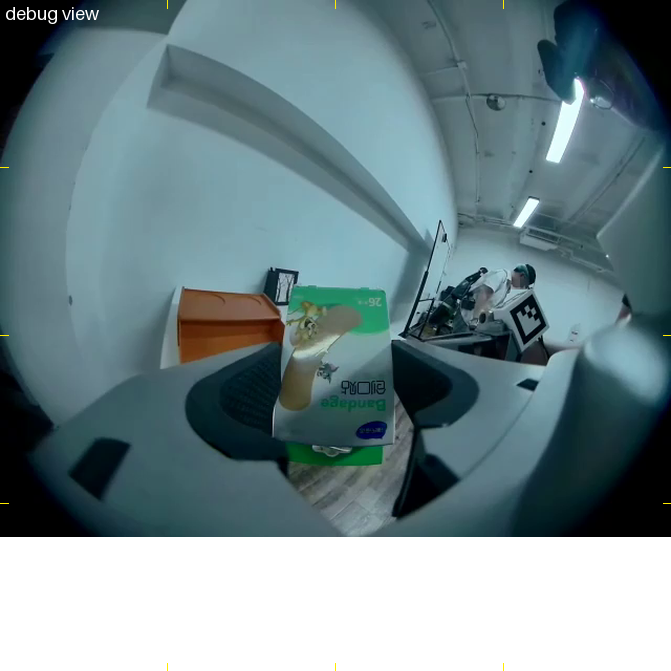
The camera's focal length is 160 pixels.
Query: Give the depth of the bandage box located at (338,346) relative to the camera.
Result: 0.09 meters.
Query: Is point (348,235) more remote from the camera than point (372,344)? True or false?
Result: True.
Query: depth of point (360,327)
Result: 0.10 meters.
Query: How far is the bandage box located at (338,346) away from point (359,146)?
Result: 0.93 meters.
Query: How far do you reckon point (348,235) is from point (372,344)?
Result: 1.01 meters.
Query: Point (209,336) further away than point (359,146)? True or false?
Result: False.
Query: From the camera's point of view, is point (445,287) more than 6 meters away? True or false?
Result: False.
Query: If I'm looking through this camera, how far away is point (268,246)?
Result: 0.69 meters.
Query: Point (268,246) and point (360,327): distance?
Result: 0.69 meters.
